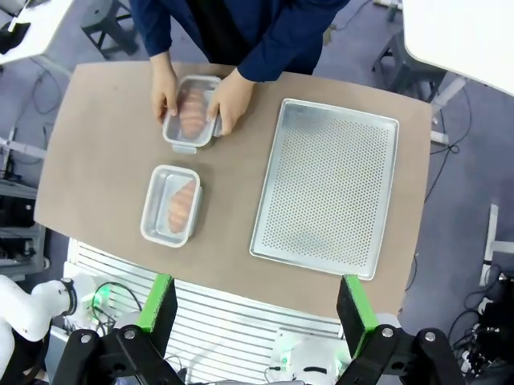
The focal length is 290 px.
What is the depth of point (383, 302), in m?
0.647
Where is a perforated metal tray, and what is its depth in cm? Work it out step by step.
Location: (324, 187)
Endpoints: (266, 175), (389, 202)
Span in pixels = √((389 − 266)² + (202 − 175)²) = 126 px
True span ≈ 31.2 cm
Depth = focal length × true span / span in pixels = 290 × 31.2 / 126 = 71.8 cm
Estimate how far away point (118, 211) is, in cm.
76.9
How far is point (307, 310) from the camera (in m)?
0.671
